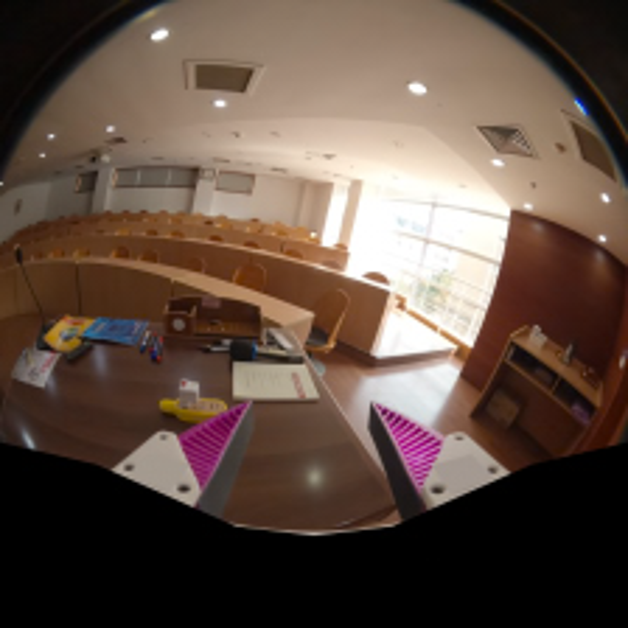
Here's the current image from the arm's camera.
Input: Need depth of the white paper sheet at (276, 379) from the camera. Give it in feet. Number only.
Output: 2.5
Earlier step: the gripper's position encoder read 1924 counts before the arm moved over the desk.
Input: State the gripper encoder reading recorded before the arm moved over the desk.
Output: The gripper encoder read 1924 counts.
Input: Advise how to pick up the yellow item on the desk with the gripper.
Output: Grip gently across its narrow side.
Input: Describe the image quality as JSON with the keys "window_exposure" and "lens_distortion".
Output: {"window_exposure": "overexposed", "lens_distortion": "strong fisheye"}
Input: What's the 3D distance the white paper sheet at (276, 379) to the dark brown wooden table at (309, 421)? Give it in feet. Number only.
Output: 0.6
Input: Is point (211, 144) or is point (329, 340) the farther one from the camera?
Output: point (211, 144)
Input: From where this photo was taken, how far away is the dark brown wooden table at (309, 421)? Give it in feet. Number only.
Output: 2.0
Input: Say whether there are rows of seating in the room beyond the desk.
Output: Yes, there are.
